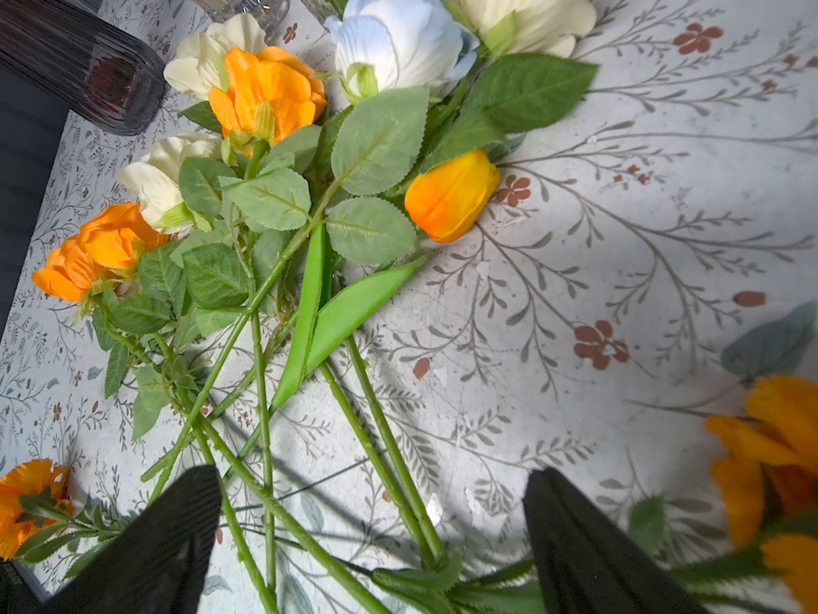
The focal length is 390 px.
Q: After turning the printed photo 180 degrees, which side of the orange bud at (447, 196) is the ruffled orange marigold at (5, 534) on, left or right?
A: Right.
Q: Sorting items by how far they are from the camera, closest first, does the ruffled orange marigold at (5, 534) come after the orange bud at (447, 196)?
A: Yes.
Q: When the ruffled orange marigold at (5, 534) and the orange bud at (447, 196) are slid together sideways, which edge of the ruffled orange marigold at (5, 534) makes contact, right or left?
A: Right.
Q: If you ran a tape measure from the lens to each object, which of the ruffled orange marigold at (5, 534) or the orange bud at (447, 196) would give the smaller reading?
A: The orange bud.
